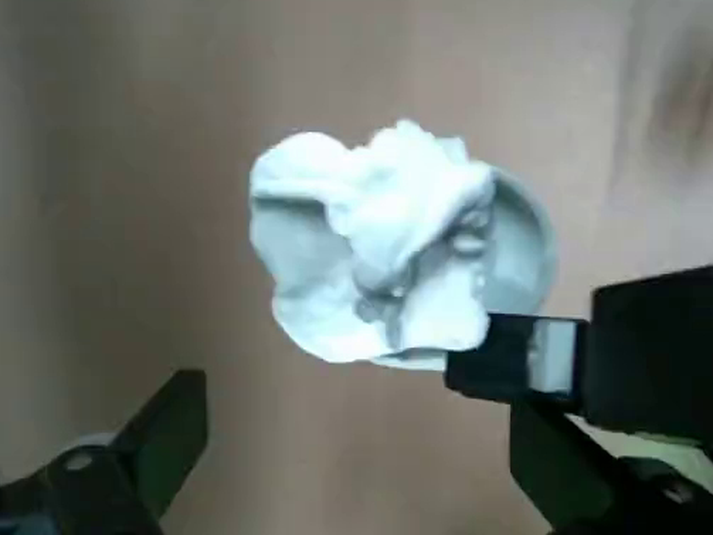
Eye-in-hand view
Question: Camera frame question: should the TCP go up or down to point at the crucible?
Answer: In the wrist camera frame, the gripper points at the crucible by going up.

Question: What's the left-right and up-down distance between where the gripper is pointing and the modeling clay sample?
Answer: To aim the arm at the modeling clay sample, jog it 0.4 cm right and 4.9 cm up.

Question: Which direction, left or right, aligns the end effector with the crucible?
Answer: Relative to my fingers, the crucible is on my right.

